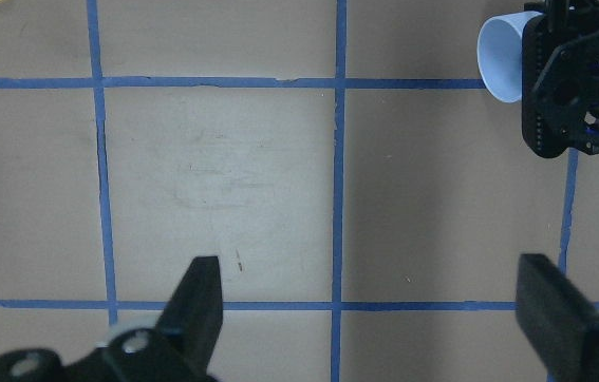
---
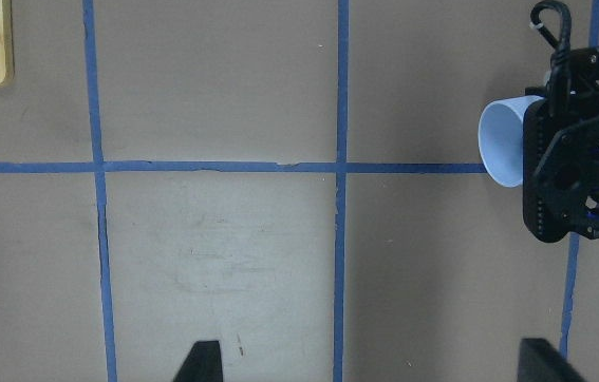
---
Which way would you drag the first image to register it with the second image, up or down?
down
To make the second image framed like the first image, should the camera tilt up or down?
down
